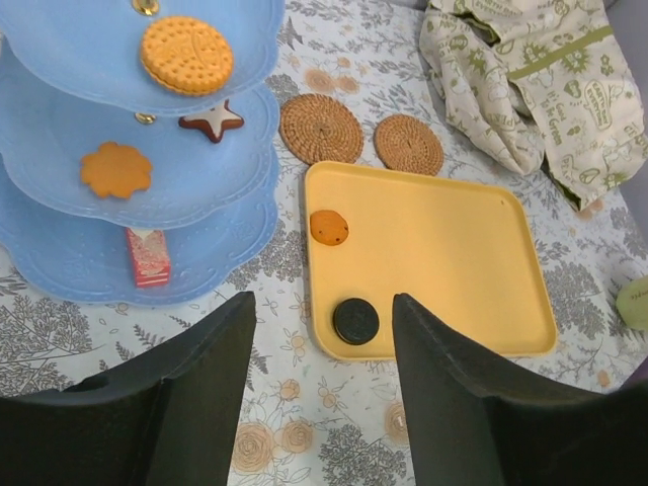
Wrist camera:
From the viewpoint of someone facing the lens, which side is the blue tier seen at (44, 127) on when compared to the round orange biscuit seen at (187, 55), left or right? right
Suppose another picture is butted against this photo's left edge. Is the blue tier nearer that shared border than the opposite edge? yes
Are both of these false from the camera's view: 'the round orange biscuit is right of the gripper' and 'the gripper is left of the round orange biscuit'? yes
